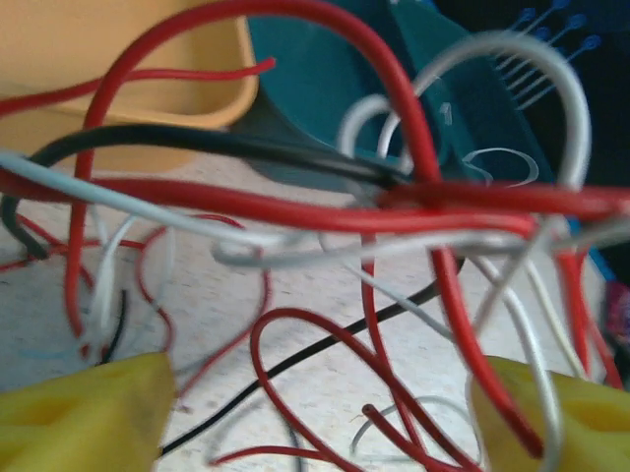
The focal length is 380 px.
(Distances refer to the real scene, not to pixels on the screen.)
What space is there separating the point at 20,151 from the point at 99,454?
16.5 cm

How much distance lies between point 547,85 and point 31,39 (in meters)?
0.63

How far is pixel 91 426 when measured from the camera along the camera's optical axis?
6.4cm

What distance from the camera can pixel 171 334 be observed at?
7.59 inches

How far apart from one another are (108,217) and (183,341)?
76mm

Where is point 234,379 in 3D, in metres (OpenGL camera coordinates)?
(-0.042, -0.075, -0.200)

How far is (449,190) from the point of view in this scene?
0.171 ft

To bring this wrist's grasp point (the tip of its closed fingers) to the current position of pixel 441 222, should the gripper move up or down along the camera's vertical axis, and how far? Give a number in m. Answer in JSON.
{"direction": "up", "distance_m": 0.036}

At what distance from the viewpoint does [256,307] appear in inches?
8.83

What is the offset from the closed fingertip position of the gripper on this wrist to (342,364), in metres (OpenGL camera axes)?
(0.016, -0.046, -0.146)

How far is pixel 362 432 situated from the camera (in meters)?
0.23

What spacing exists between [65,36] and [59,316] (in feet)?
0.56

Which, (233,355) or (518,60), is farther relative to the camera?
(518,60)

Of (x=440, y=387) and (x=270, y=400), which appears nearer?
(x=270, y=400)

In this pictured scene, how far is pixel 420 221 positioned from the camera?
0.172ft

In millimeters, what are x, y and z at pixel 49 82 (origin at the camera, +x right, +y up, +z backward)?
(-148, 86, -211)

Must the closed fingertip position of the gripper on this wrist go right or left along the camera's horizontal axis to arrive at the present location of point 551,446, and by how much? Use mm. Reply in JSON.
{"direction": "right", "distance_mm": 37}

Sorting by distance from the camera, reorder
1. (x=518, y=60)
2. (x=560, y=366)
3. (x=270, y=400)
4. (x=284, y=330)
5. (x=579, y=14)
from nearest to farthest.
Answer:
(x=270, y=400), (x=284, y=330), (x=560, y=366), (x=579, y=14), (x=518, y=60)

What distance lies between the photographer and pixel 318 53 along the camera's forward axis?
37.0 centimetres

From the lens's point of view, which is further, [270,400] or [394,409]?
[394,409]

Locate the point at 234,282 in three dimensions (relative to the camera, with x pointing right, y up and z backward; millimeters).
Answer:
(-47, -28, -224)

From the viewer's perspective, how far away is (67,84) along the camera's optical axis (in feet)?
0.71

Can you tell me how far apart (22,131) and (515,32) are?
66.0 cm

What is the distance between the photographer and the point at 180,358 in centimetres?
19.0

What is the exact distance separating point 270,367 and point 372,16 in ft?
1.10

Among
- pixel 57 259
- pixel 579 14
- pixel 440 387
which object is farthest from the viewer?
pixel 579 14

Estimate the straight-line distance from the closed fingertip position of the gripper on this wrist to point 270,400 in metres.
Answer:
0.13
